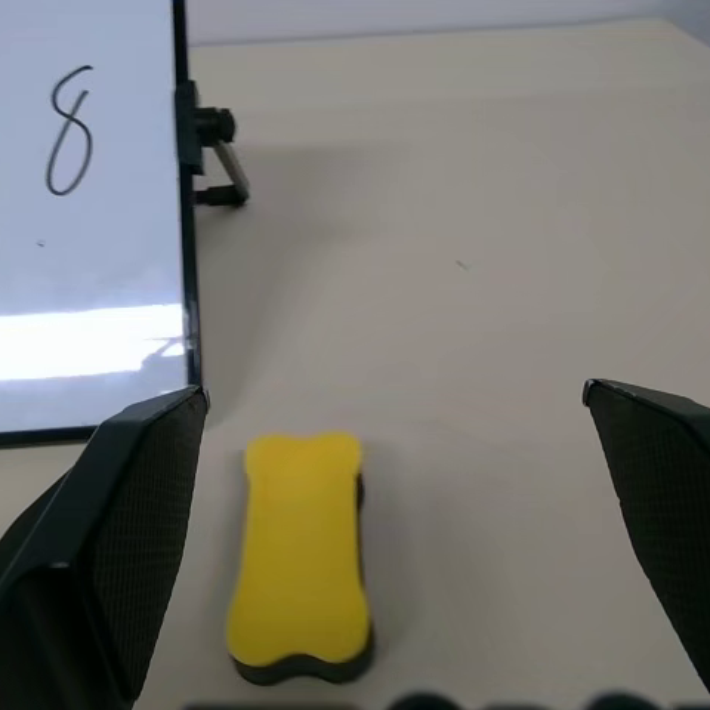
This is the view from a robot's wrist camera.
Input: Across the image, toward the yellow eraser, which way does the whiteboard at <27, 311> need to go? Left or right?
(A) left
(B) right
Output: (B) right
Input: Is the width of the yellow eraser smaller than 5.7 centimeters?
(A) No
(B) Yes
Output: (B) Yes
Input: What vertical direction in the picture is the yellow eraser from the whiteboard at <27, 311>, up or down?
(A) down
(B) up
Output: (A) down
